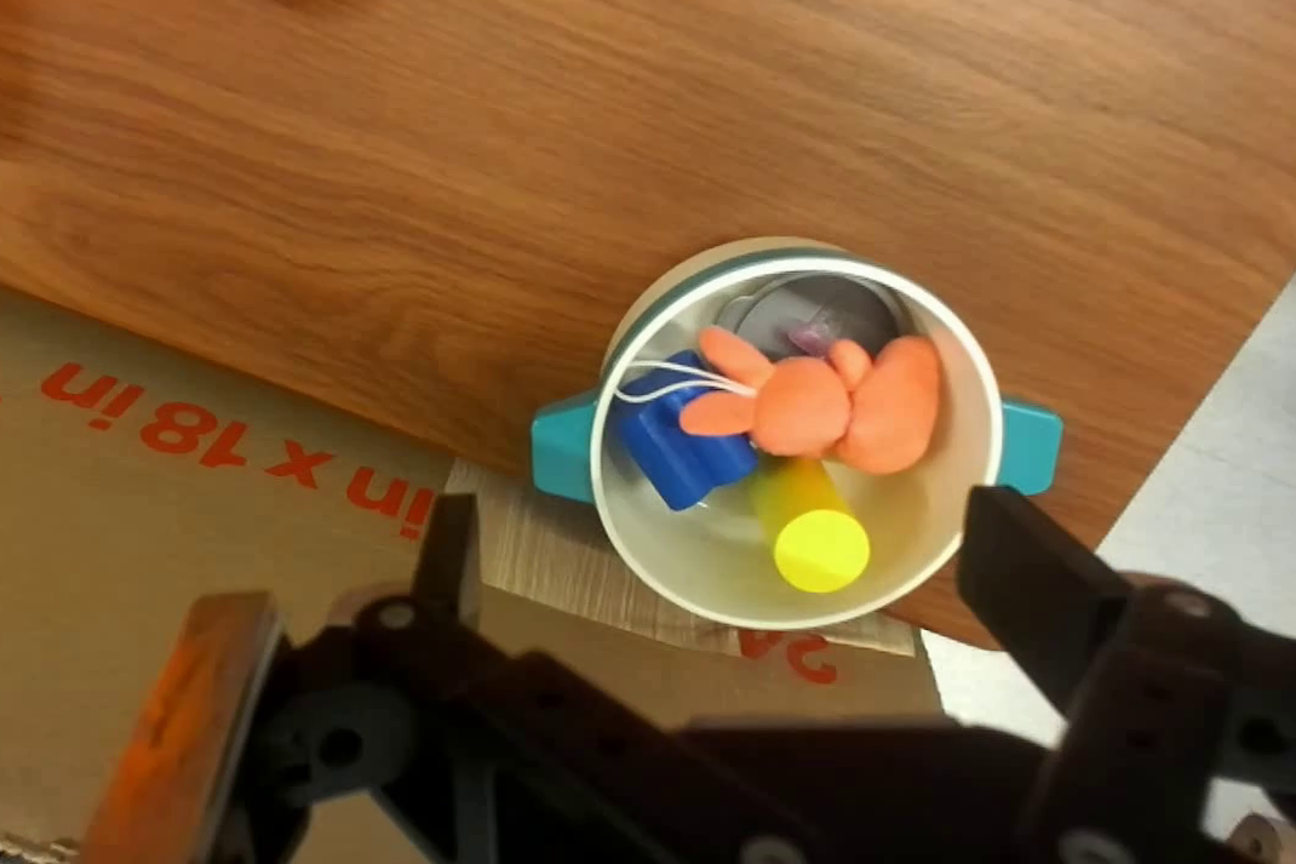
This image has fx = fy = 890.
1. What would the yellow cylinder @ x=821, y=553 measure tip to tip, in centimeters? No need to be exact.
I'd say 5 cm.
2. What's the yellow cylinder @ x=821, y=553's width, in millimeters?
Best guess: 28 mm.
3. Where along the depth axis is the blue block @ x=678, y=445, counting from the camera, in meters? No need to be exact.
The depth is 0.30 m.
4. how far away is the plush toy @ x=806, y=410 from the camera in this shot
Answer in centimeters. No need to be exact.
Roughly 29 cm from the viewpoint.
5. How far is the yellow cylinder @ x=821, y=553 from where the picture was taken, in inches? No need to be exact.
Maybe 11 in.
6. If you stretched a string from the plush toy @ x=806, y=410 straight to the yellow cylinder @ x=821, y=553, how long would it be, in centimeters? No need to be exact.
Close to 5 cm.
